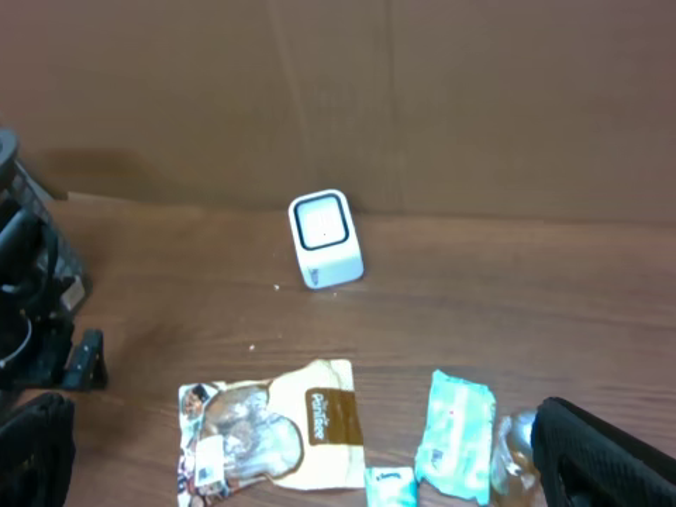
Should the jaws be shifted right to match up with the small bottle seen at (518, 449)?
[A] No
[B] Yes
B
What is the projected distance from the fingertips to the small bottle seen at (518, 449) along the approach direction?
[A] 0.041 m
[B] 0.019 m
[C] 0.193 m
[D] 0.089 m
C
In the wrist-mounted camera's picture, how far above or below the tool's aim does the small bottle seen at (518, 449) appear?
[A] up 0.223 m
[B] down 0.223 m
B
